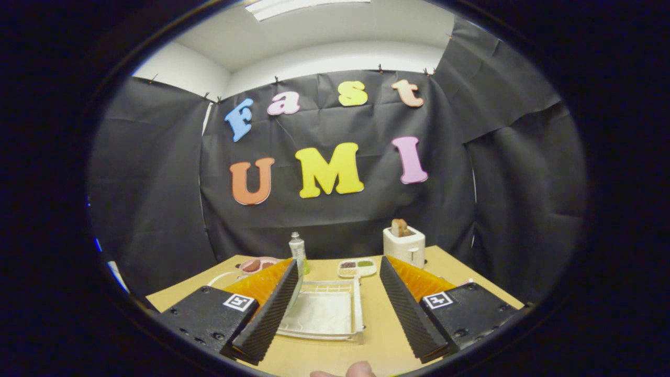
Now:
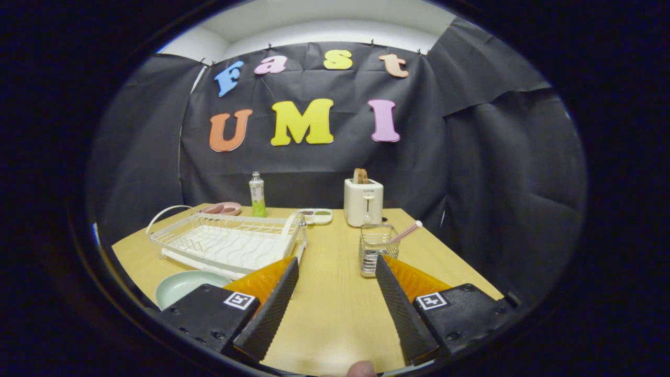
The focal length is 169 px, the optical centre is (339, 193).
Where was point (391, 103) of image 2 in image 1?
[414, 139]
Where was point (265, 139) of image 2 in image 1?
[293, 191]
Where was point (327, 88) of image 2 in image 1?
[348, 129]
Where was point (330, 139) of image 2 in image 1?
[360, 187]
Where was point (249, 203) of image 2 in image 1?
[286, 257]
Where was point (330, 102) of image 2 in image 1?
[354, 147]
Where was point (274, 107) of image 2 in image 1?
[297, 155]
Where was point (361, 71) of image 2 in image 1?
[378, 105]
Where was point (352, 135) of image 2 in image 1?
[382, 181]
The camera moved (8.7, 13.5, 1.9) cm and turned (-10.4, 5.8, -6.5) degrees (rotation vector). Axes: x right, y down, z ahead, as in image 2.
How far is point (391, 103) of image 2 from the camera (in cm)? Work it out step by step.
Same point in image 1: (414, 139)
Lens distortion: too large to triangulate
Depth ≈ 81.7 cm
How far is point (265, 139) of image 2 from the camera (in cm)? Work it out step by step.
Same point in image 1: (293, 191)
Lens distortion: too large to triangulate
Depth ≈ 82.1 cm
